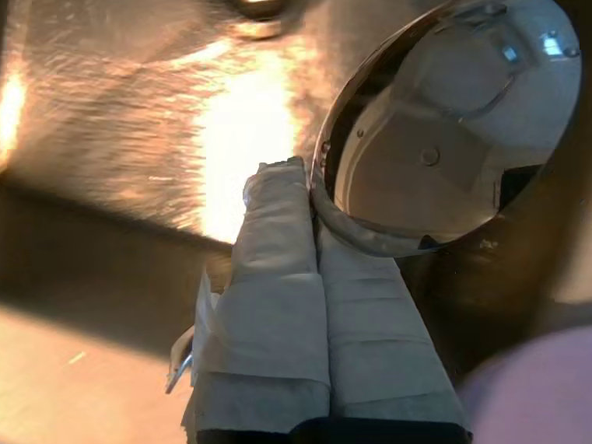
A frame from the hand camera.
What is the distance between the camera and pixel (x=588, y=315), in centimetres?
29.4 centimetres
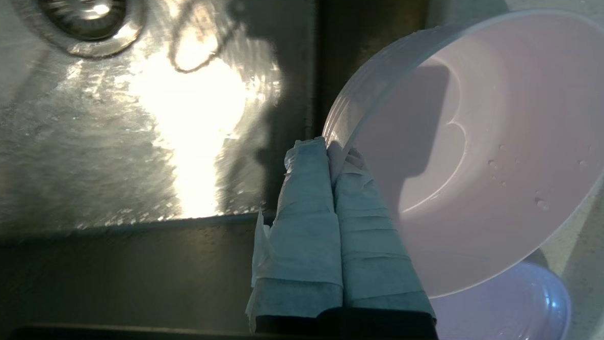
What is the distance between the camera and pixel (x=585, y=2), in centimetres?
17.5 centimetres
